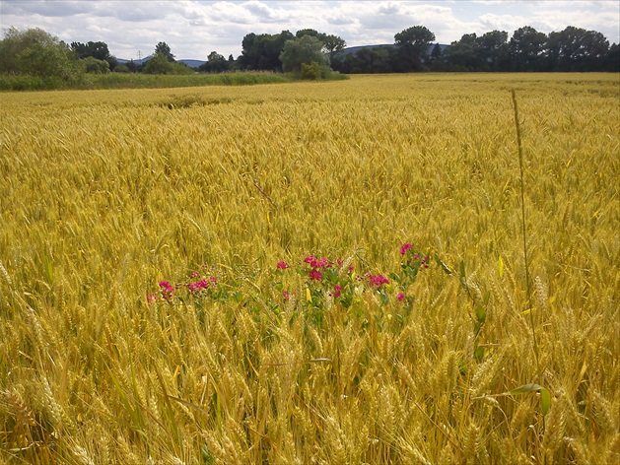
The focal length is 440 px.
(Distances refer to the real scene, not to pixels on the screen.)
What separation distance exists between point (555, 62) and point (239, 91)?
7189 cm

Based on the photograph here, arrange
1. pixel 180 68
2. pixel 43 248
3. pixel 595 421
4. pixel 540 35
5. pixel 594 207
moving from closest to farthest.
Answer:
pixel 595 421, pixel 43 248, pixel 594 207, pixel 180 68, pixel 540 35

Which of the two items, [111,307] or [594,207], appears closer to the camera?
[111,307]

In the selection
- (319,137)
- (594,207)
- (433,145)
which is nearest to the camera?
(594,207)

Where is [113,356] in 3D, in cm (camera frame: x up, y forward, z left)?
(-30, 109, 48)

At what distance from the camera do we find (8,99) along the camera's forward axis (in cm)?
1649

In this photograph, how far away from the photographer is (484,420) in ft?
2.76

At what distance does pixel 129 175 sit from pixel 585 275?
2836 millimetres

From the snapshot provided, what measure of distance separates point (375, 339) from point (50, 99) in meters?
17.6

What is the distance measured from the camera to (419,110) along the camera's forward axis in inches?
282

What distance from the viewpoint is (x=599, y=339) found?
93 cm

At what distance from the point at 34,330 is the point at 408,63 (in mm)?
85799

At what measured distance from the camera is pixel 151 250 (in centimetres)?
176

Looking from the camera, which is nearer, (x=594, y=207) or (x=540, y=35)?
(x=594, y=207)

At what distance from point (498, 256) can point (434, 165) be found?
1.78 m

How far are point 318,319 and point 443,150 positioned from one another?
2896mm

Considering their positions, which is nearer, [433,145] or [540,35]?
[433,145]

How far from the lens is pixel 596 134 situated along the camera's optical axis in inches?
177

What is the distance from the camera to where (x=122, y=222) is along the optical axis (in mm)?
2188

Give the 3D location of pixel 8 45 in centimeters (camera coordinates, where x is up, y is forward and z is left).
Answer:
(2359, 5589, 3808)

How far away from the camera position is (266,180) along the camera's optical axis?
2.98 metres

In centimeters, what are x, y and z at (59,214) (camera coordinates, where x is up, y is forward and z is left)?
(10, 252, 142)

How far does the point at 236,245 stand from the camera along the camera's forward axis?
1.90 meters
